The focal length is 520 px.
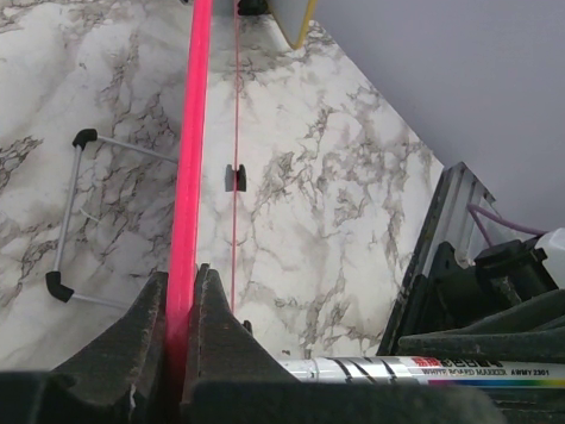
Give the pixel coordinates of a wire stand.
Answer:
(69, 209)

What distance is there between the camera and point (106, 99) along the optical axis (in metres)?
0.47

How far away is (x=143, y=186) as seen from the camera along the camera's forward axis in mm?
452

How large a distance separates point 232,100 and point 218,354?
53.4cm

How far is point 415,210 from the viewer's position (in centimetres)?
76.1

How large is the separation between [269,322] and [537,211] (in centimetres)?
62.0

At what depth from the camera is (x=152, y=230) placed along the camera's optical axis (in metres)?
0.44

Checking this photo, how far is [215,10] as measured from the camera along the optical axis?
2.166 ft

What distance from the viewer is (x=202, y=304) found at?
0.376 feet

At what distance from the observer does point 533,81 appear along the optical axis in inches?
31.91

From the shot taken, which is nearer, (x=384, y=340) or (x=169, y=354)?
(x=169, y=354)

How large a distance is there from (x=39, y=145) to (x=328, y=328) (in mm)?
327

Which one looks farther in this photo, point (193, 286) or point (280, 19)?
point (280, 19)

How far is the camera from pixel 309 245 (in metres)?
0.57

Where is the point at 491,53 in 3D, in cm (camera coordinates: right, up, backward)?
(30.4, 23.4, -80.9)

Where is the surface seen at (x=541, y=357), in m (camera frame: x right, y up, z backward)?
(0.078, -0.045, -0.168)

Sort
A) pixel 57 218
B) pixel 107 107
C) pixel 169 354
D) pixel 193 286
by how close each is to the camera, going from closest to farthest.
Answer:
1. pixel 169 354
2. pixel 193 286
3. pixel 57 218
4. pixel 107 107
